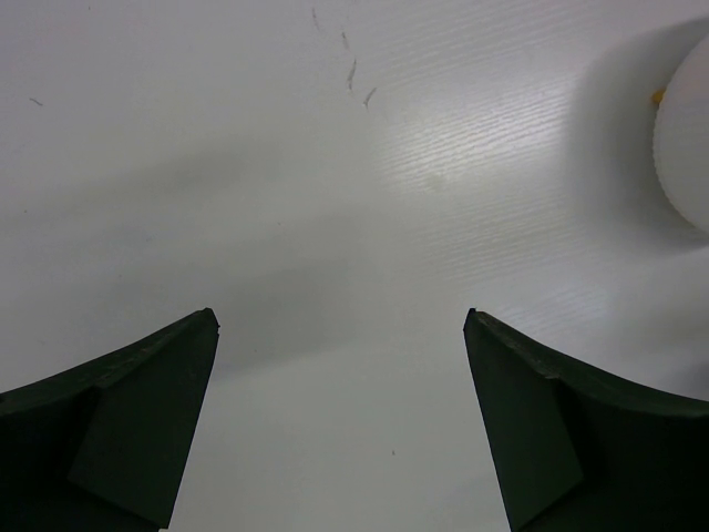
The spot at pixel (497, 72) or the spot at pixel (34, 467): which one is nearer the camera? spot at pixel (34, 467)
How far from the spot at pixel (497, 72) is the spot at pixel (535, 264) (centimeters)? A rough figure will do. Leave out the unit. 13
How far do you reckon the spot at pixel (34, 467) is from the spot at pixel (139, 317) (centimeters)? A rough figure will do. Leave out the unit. 26
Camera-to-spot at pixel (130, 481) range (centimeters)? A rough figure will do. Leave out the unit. 9
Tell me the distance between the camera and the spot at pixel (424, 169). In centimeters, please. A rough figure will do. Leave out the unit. 29
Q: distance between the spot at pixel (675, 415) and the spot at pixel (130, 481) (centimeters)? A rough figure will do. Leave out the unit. 10
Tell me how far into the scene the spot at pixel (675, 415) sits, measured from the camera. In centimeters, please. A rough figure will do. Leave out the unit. 5
